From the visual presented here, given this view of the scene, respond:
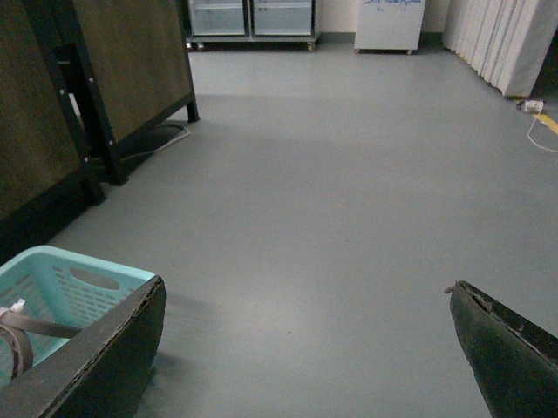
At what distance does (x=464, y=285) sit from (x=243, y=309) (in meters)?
0.691

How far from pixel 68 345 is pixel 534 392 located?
95mm

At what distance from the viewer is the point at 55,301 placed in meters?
0.625

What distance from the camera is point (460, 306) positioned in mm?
94

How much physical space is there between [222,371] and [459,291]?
0.616 m

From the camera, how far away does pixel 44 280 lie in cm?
60.3

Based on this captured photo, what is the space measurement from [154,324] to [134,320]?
1.1 cm

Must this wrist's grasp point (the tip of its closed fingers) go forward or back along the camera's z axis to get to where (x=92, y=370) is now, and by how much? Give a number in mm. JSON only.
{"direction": "back", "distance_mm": 34}

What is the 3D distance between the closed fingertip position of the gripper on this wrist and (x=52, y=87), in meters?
1.059

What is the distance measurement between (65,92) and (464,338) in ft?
3.676

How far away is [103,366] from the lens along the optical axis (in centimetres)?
6.9

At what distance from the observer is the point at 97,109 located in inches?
40.76

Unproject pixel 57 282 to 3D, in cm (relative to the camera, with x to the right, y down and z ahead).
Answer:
(-39.1, 12.2, 60.5)

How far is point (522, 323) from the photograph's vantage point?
78 mm

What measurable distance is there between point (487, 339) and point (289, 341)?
637 mm

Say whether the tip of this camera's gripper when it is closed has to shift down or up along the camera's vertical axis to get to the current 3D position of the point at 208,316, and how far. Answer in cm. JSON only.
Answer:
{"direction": "down", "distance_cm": 19.7}

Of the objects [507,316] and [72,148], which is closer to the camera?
[507,316]

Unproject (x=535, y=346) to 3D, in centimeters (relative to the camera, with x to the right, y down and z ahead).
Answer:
(5.3, 2.8, 7.1)

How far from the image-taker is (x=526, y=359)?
7.2 cm

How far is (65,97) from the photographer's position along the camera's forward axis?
3.085 feet

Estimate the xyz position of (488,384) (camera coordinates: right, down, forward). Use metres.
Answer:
(0.051, 0.042, 0.083)

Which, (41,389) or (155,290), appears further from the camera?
(155,290)

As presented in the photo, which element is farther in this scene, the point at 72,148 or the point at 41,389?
the point at 72,148

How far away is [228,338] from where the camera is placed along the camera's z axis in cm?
68.9

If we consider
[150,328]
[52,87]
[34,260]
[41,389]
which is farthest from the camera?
[52,87]

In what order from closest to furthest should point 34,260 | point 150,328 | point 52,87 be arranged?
point 150,328 < point 34,260 < point 52,87

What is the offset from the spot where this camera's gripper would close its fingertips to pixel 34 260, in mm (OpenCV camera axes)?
(-422, 58, 481)
